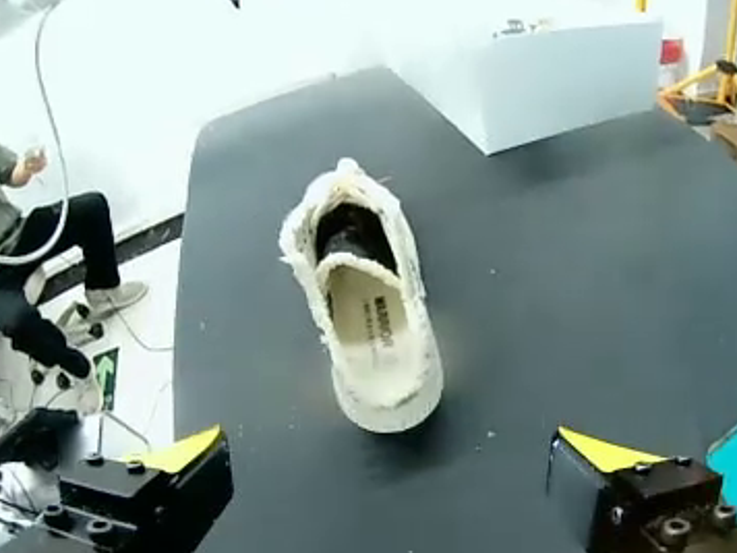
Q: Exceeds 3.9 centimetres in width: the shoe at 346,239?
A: Yes.
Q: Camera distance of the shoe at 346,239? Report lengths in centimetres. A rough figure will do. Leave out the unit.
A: 33
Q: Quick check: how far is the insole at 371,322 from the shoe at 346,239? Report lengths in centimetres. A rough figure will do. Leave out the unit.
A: 7
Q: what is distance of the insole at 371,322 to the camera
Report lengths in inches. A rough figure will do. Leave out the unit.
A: 13
